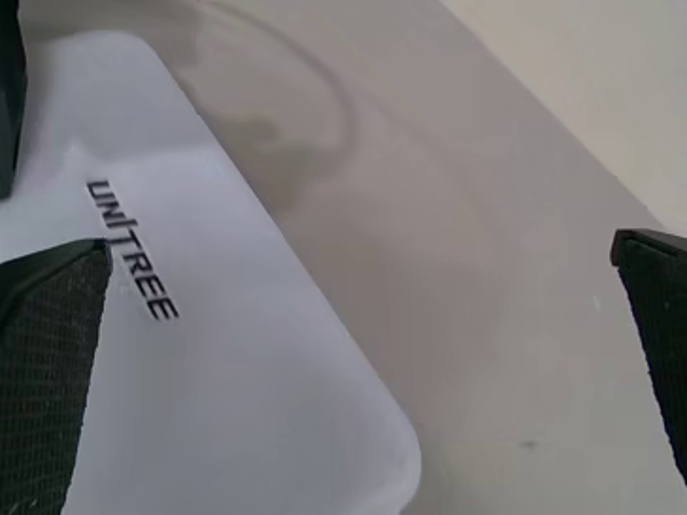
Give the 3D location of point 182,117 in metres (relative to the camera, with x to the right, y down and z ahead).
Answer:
(-0.056, -0.048, 0.251)

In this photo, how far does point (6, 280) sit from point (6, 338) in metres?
0.011

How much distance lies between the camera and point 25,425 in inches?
2.84

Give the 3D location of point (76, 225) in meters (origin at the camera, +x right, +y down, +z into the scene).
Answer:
(-0.079, -0.009, 0.216)

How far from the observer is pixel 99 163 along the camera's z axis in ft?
0.761

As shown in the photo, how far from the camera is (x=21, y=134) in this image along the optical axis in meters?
0.234

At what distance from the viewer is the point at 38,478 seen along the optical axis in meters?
0.076

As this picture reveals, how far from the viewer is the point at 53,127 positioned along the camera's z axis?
237mm

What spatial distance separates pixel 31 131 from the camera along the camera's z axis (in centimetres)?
23.5

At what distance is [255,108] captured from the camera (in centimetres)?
28.4

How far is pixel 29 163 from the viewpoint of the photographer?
0.228 m
